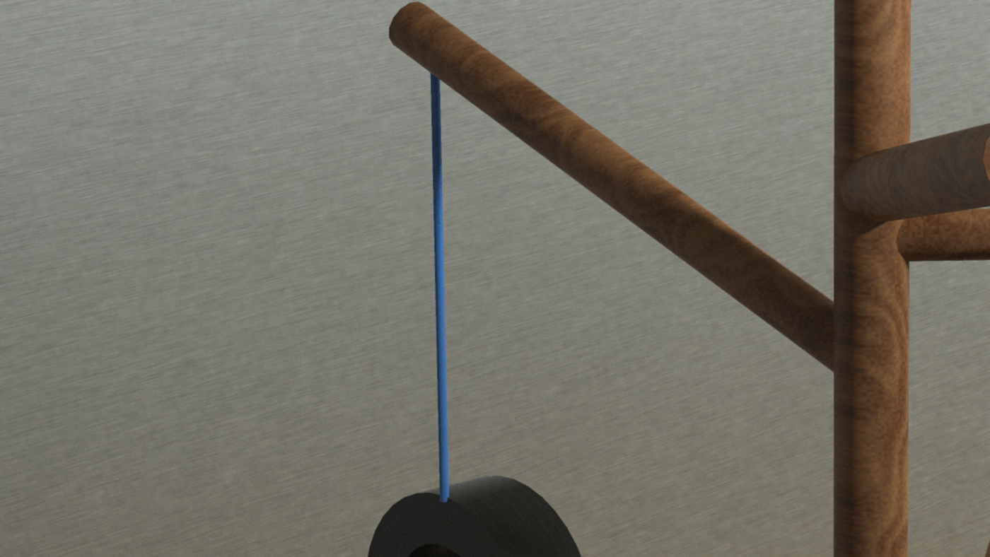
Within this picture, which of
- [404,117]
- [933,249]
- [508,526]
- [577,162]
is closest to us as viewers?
[933,249]

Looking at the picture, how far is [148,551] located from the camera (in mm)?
1156

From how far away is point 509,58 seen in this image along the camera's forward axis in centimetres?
125.7

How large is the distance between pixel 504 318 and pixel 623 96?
3.60 inches

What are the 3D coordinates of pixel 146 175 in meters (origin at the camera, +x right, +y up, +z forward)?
(-0.102, 0.030, 1.134)

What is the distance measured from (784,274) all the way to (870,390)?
0.031 meters

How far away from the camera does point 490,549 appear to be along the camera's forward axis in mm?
800

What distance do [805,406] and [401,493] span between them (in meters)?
0.225

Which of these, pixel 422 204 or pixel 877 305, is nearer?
pixel 877 305

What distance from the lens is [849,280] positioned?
69.9 cm

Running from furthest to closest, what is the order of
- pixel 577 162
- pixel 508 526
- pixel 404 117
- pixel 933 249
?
1. pixel 404 117
2. pixel 508 526
3. pixel 577 162
4. pixel 933 249

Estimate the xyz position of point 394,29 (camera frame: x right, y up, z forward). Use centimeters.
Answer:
(-2.0, 5.1, 78.9)

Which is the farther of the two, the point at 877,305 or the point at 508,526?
the point at 508,526

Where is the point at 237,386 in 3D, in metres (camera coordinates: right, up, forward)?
(-0.078, -0.033, 1.177)

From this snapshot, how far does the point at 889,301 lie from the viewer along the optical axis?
2.292 feet

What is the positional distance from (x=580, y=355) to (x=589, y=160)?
55.8cm

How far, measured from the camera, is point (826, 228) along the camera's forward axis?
1.411 metres

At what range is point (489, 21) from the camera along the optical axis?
1.247m

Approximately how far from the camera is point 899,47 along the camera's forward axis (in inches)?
27.14

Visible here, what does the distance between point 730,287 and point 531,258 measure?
0.554 meters

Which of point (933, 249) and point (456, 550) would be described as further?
point (456, 550)

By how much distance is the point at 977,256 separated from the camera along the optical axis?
69.6 cm
